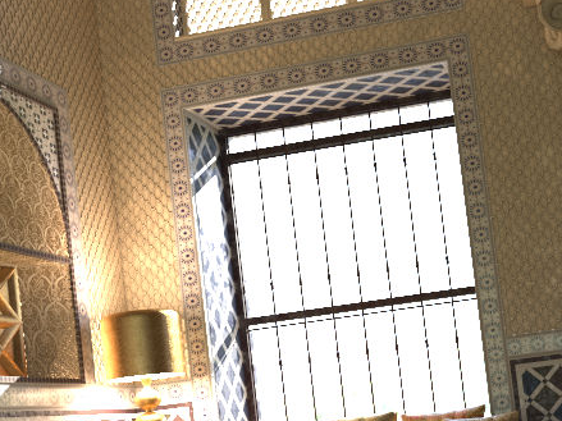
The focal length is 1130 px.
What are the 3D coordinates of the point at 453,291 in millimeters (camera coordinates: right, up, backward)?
(1829, -845, -11956)

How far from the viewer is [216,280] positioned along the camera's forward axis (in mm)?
12270

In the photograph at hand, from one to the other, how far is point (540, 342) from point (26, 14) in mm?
5721

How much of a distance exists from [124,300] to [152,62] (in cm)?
251

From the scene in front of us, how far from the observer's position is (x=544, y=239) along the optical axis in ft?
35.4

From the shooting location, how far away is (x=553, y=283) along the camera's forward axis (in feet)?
35.1

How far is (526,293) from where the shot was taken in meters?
10.8

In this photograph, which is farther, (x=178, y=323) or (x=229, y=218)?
(x=229, y=218)

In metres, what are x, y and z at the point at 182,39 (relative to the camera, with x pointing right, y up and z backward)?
(-1.00, 1.75, -12.32)

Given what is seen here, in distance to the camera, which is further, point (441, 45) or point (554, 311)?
point (441, 45)

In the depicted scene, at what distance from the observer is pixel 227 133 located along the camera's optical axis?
13069 mm

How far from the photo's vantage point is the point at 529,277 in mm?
10783

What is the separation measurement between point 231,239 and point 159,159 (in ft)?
4.17

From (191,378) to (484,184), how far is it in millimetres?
3579

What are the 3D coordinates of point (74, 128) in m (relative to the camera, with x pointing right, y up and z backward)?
(-2.01, 0.78, -11.76)

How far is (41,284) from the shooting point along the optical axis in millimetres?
10852

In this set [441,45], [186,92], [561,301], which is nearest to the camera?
[561,301]

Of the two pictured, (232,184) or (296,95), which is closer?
(296,95)

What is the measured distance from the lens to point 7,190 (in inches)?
406

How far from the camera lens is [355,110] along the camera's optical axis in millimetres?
12622

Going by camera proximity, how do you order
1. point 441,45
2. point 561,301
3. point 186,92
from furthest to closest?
point 186,92 > point 441,45 > point 561,301

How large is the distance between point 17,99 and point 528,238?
4884 mm

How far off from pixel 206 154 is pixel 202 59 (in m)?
1.03
